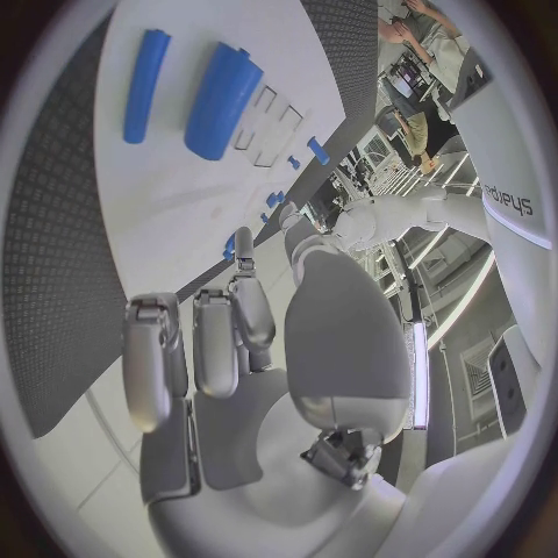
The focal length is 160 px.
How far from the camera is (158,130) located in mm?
69

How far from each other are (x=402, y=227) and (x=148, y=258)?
1.899ft

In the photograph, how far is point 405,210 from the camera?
34.1 cm

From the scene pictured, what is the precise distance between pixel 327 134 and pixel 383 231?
262mm

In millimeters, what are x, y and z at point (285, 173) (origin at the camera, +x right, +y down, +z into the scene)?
(23, -162, 277)

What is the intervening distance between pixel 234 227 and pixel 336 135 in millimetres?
303

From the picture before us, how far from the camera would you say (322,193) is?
163.3 cm

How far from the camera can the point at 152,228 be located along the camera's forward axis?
13.1cm

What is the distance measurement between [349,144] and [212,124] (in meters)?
0.56

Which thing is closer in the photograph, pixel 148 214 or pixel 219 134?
pixel 219 134

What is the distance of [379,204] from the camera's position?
1.172ft

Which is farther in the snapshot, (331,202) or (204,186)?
(331,202)

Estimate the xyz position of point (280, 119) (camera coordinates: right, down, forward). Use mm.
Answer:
(7, -127, 126)

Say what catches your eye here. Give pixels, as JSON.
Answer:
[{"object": "cylinder", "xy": [222, 98]}]

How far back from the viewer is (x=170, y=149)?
3.43 inches

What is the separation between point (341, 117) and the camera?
0.24m

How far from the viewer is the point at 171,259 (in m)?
0.20

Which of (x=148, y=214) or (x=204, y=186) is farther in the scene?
(x=204, y=186)
